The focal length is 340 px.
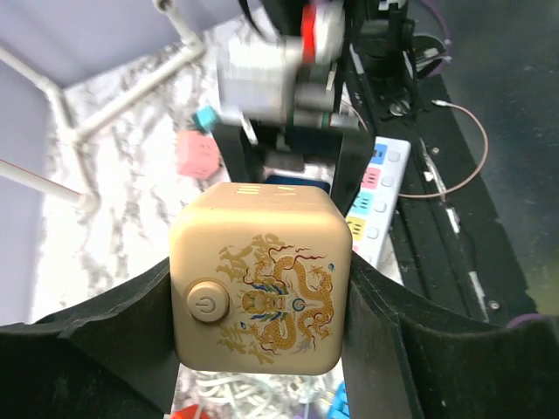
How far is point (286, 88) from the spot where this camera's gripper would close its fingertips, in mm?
87

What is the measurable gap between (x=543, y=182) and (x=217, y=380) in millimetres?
547

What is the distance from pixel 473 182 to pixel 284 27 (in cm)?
40.7

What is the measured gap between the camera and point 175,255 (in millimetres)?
105

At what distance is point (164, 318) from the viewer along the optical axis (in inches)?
4.14

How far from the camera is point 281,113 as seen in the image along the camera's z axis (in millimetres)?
185

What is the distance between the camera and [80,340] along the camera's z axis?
0.203 ft

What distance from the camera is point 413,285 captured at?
49.6cm

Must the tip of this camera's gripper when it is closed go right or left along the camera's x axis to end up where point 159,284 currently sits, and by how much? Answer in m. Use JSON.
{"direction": "left", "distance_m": 0.030}

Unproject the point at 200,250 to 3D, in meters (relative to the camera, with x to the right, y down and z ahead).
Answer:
(-0.025, 0.011, 0.103)

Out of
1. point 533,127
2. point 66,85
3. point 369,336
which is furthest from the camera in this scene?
point 66,85

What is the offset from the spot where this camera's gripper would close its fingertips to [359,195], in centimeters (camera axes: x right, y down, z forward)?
(12.5, -4.7, 37.7)

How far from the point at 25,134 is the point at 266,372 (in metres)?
0.935

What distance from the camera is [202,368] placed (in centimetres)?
11.1

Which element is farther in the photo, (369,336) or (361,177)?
(361,177)

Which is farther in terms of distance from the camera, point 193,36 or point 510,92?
point 193,36

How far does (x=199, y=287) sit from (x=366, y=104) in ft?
1.866

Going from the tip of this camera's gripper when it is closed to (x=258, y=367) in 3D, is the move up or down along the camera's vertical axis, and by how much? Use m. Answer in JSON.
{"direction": "down", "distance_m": 0.031}

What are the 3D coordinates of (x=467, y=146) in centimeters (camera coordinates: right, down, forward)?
(28.9, -10.5, 52.8)

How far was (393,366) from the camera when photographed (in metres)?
0.071

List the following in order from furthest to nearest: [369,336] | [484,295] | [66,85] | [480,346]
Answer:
[66,85] → [484,295] → [369,336] → [480,346]

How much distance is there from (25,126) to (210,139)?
20.18 inches

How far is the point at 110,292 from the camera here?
0.306ft

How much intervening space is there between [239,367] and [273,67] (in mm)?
136

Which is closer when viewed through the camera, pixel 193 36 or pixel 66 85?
pixel 193 36

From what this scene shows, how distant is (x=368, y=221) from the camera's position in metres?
0.511

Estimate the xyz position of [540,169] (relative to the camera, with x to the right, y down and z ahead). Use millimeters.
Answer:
(373, -63, 488)
